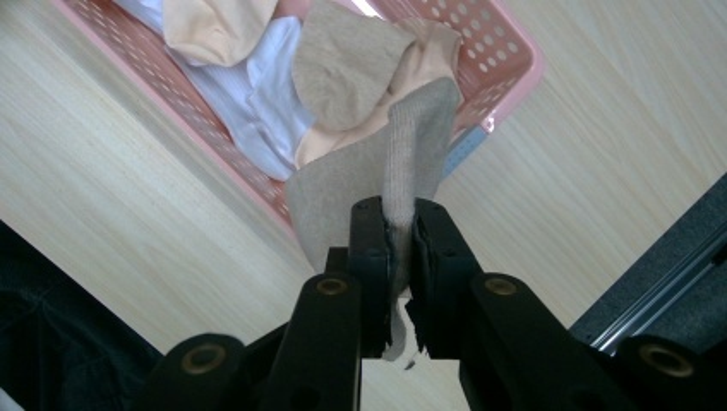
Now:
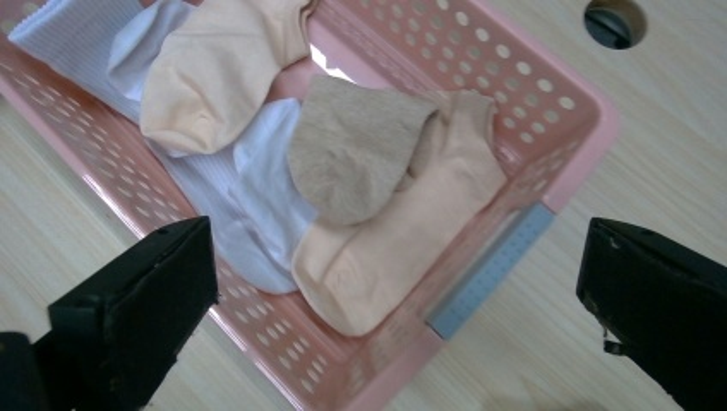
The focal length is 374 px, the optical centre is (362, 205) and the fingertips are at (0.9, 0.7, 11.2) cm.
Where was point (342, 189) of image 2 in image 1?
[336, 102]
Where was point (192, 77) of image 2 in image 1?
out of view
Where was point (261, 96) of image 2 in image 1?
[268, 15]
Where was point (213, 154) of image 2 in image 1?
[229, 67]
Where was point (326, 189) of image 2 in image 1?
[323, 102]
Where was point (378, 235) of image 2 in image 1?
[361, 140]
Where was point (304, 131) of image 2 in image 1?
[304, 49]
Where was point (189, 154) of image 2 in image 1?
[207, 65]
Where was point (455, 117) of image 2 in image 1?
[429, 45]
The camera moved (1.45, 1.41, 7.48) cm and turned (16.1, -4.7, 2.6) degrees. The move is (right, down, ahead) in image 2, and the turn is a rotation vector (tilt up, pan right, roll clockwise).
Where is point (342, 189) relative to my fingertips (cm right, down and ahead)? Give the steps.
In image 1: (336, 102)
Lens distortion: small
Without the rotation = (336, 102) rotated by (-16.1, 4.7, -2.6) degrees = (365, 210)
Shift in x = 365 − 342 = 23 px
Pixels from centre = 365 − 362 = 3 px
Depth = (focal length × move right − pixels from centre × move ahead) ÷ shift = (374 × 1.45 − 3 × 7.48) ÷ 23 = (542.3 − 22.44) ÷ 23 = 519.86 ÷ 23 = 22.6 cm
Right of the camera = (x − centre x) × depth ÷ focal length = (342 − 362) × 22.6 ÷ 374 = -1.2 cm
Down from the camera = (y − centre y) × depth ÷ focal length = (189 − 205) × 22.6 ÷ 374 = -1.0 cm
Offset = (right, down, depth) − fingertips = (-1.2, -1.0, 22.6) − (0.9, 0.7, 11.2) = (-2.1, -1.7, 11.4) cm
Would the fingertips close on that exact spot? no
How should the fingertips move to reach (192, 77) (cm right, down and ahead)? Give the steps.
In image 1: out of view, so can't triangulate
Estimated depth ≈ 24.1 cm
Right of the camera = (x − centre x) × depth ÷ focal length = (192 − 362) × 24.1 ÷ 374 = -11.0 cm
Down from the camera = (y − centre y) × depth ÷ focal length = (77 − 205) × 24.1 ÷ 374 = -8.2 cm
Offset = (right, down, depth) − fingertips = (-11.0, -8.2, 24.1) − (0.9, 0.7, 11.2) = (-11.9, -8.9, 12.9) cm
Would the fingertips close on that exact spot? no
